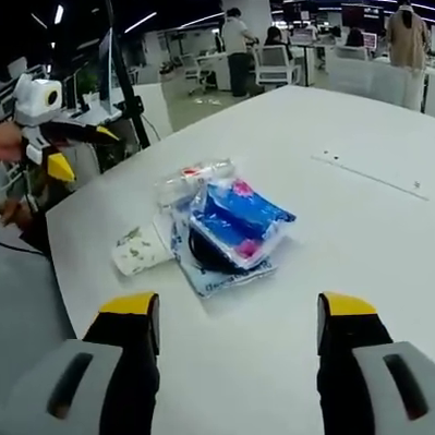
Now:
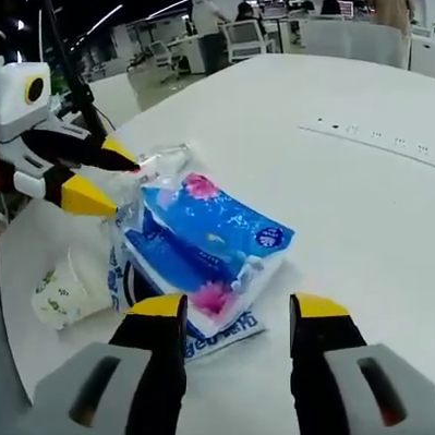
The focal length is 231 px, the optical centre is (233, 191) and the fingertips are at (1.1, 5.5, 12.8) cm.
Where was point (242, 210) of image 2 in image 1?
[268, 205]
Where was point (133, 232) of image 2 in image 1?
[197, 212]
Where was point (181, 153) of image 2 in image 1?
[227, 166]
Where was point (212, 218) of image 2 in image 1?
[250, 206]
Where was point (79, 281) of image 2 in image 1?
[158, 238]
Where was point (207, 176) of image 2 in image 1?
[247, 182]
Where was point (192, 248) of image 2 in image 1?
[240, 219]
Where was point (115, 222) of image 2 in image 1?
[176, 207]
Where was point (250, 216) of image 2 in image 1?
[273, 208]
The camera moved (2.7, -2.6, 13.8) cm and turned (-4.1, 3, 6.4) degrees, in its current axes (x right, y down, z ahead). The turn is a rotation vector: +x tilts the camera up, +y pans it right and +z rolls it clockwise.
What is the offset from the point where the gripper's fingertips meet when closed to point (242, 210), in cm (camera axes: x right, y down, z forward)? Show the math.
Match in image 1: (268, 205)
Lens distortion: small
With the camera's turn undone = (268, 205) rotated by (4.1, -3, -6.4) degrees = (256, 185)
Disparity in y = 185 - 210 = -25 px
Pixels from centre = 185 - 191 = -6 px
Depth = (focal length · move down - pixels from centre · move ahead) / disparity = (231 · (-2.6) - (-6) · 13.8) / (-25) = (-600.6 - (-82.8)) / (-25) = -517.8 / (-25) = 20.7 cm
Right of the camera = (x - centre x) · depth / focal length = (242 - 233) · 20.7 / 231 = 0.8 cm
Down from the camera = (y - centre y) · depth / focal length = (210 - 191) · 20.7 / 231 = 1.7 cm
From the fingertips = (right, down, depth) - fingertips = (0.8, 1.7, 20.7) - (1.1, 5.5, 12.8) = (-0.3, -3.8, 7.9) cm
If I closed now, would that point be between the fingertips? no
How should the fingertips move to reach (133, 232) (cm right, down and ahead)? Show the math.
Match in image 1: (197, 212)
Lens distortion: too large to triangulate
Depth ≈ 20.4 cm
Right of the camera ≈ -9.6 cm
Down from the camera ≈ 3.9 cm
From the fingertips = (right, down, depth) - fingertips = (-9.6, 3.9, 20.4) - (1.1, 5.5, 12.8) = (-10.7, -1.6, 7.6) cm
If I closed now, would that point be between the fingertips? no
